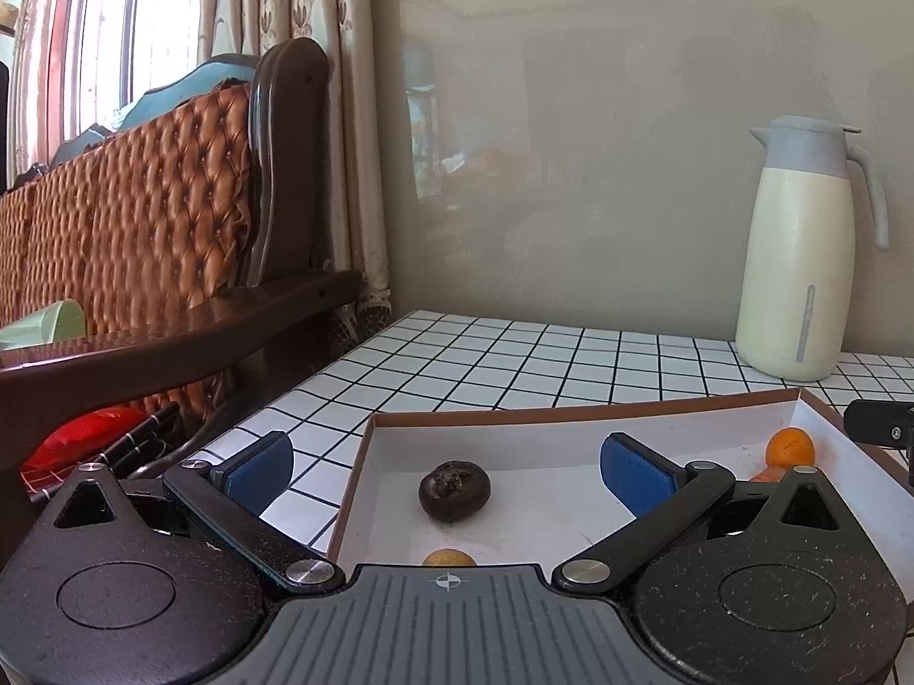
**Question:** the dark fruit at (454, 491) how wide
A) 9.0 centimeters
B) 4.3 centimeters
**Answer:** B

**Question:** Please compare the small orange fruit at (789, 449) and the jug at (799, 256) and say which is nearer to the camera.
A) the small orange fruit
B) the jug
**Answer:** A

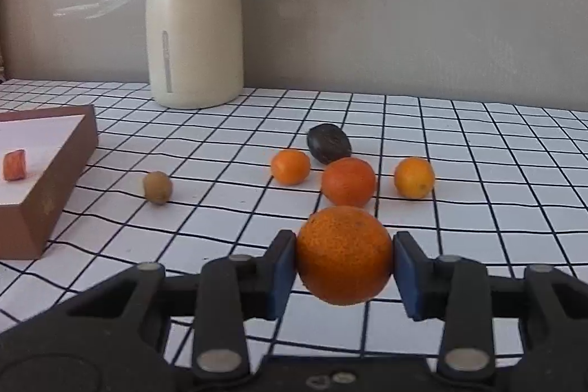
**Question:** the small yellow-brown round fruit at (412, 176) how wide
A) 1.6 centimeters
B) 3.3 centimeters
C) 0.8 centimeters
D) 0.4 centimeters
**Answer:** B

**Question:** Please compare the small yellow-brown round fruit at (412, 176) and the dark fruit at (328, 143) and say which is nearer to the camera.
A) the dark fruit
B) the small yellow-brown round fruit
**Answer:** B

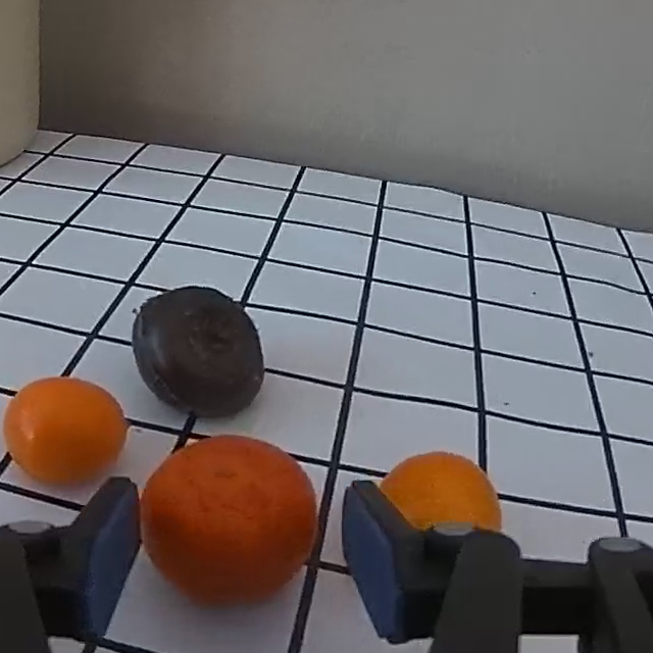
**Question:** the small orange fruit at (64, 427) how wide
A) 3.5 centimeters
B) 2.0 centimeters
**Answer:** A

**Question:** Please compare the small orange fruit at (64, 427) and the dark wrinkled fruit at (195, 344) and say which is nearer to the camera.
A) the small orange fruit
B) the dark wrinkled fruit
**Answer:** A

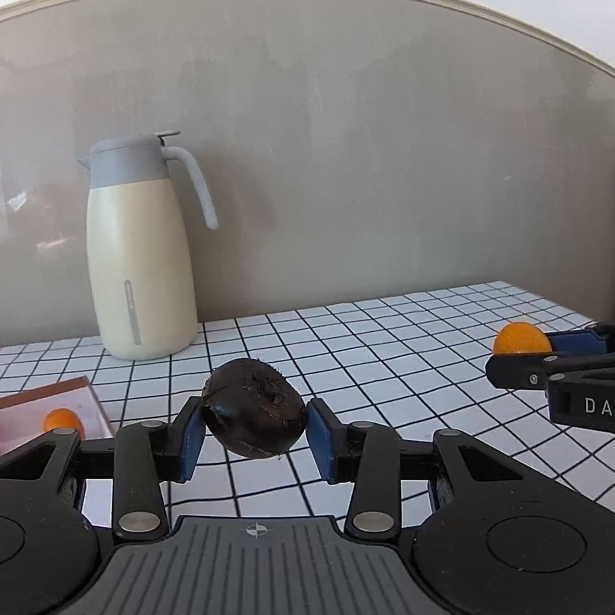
**Question:** Please compare the dark fruit at (252, 410) and the cream thermos jug at (140, 266) and say which is nearer to the camera.
A) the dark fruit
B) the cream thermos jug
**Answer:** A

